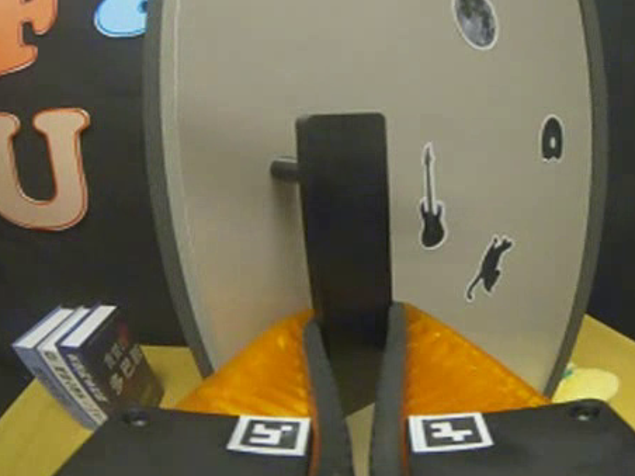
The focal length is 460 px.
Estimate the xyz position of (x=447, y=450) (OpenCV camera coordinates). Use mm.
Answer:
(24, 49, 80)

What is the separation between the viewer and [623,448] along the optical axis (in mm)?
67

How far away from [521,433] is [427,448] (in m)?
0.019

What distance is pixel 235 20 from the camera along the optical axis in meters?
0.145

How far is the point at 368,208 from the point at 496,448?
93 mm

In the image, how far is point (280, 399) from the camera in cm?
11.0

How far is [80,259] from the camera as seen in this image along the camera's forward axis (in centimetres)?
82.0

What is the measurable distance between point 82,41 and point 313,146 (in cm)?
79.6

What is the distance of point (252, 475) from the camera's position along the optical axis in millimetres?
77

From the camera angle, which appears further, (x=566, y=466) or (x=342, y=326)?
(x=342, y=326)

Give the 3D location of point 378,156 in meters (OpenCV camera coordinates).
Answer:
(0.019, -0.029, 0.142)

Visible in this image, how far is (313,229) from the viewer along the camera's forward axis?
14.0 centimetres

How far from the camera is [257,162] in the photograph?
0.528 feet

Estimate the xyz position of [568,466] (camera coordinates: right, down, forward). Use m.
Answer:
(0.044, 0.053, 0.068)

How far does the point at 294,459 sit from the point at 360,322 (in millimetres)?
79

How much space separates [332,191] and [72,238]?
823 mm

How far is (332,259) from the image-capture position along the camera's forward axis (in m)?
0.146

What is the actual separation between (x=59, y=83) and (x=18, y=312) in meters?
0.563

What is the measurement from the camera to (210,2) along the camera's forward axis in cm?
13.8
